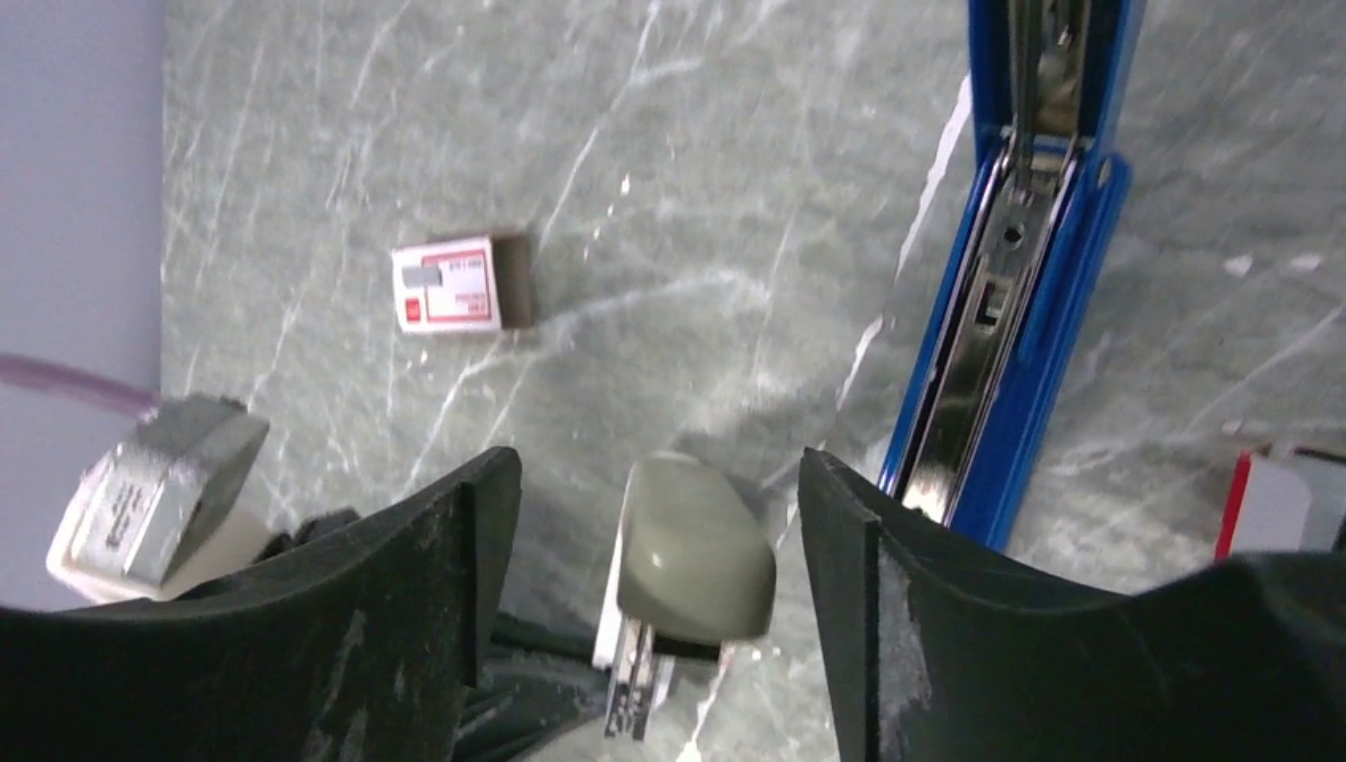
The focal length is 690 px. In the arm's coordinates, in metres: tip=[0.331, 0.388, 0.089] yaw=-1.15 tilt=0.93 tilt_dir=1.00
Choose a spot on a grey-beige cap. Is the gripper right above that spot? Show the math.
Grey-beige cap: at (691, 556)
Going straight down, the gripper lands at: (816, 412)
Offset right in the image ≈ 0.021 m (measured parallel to the ground, though from here the point appears left of the landing spot)
Offset up in the image ≈ -0.010 m
Image right, in the arm's axes = (cos(yaw), sin(yaw)) = (cos(-1.15), sin(-1.15)) = (0.408, -0.913)
Image up, in the arm's axes = (-sin(yaw), cos(yaw)) = (0.913, 0.408)
Move = offset right × image right + offset up × image up = 0.021 × (0.408, -0.913) + (-0.010) × (0.913, 0.408) = (-0.001, -0.023) m
Goal = tip + move = (0.331, 0.388) + (-0.001, -0.023) = (0.330, 0.365) m
Length of the move = √((-0.001)² + (-0.023)²) = 0.023 m
Lined up (within 0.02 m)? 0.023 ≥ 0.02, so no
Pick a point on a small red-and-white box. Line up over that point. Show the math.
Small red-and-white box: at (461, 288)
Going straight down, the gripper lands at: (816, 412)
Offset right in the image ≈ -0.146 m
Offset up in the image ≈ 0.038 m
Image right, in the arm's axes = (cos(yaw), sin(yaw)) = (cos(-1.15), sin(-1.15)) = (0.408, -0.913)
Image up, in the arm's axes = (-sin(yaw), cos(yaw)) = (0.913, 0.408)
Move = offset right × image right + offset up × image up = -0.146 × (0.408, -0.913) + 0.038 × (0.913, 0.408) = (-0.025, 0.149) m
Goal = tip + move = (0.331, 0.388) + (-0.025, 0.149) = (0.306, 0.537) m
Length of the move = √((-0.025)² + 0.149²) = 0.151 m
Lined up to begin with (within 0.02 m)? 0.151 ≥ 0.02, so no
